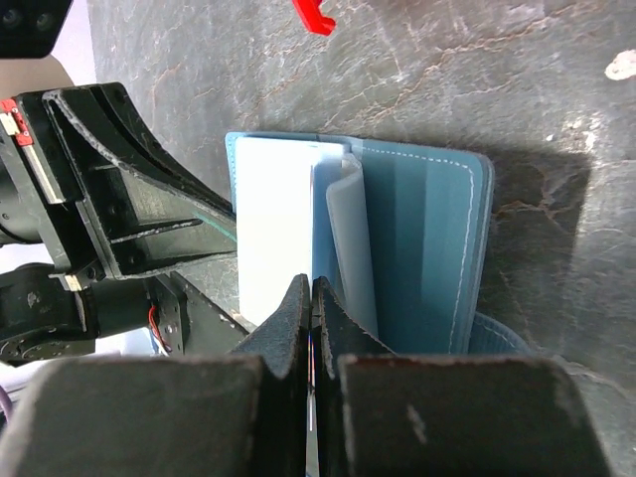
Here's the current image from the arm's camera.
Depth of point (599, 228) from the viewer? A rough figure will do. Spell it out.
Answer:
ten centimetres
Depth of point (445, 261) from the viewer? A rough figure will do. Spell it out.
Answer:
thirteen centimetres
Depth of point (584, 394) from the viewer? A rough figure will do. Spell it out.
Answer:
ten centimetres
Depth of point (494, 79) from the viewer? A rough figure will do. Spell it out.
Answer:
eleven centimetres
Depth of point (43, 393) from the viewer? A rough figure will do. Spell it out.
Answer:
three centimetres
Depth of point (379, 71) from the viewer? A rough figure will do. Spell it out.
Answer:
fourteen centimetres
